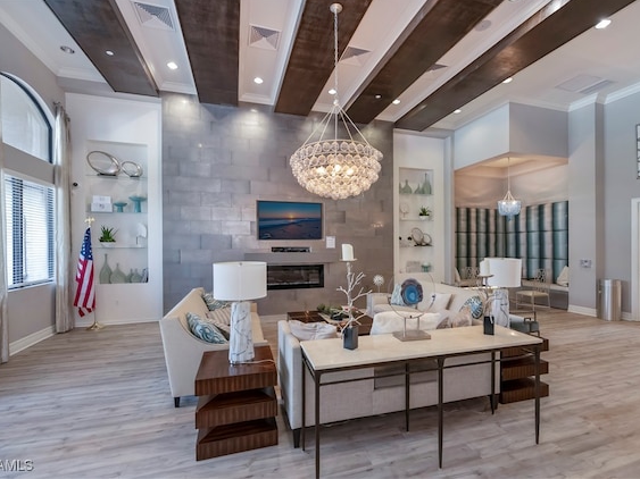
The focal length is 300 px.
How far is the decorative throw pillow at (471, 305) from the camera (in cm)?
333.4
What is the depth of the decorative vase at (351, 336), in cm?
212.5
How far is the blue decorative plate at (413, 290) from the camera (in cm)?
247.1
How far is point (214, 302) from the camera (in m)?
4.373
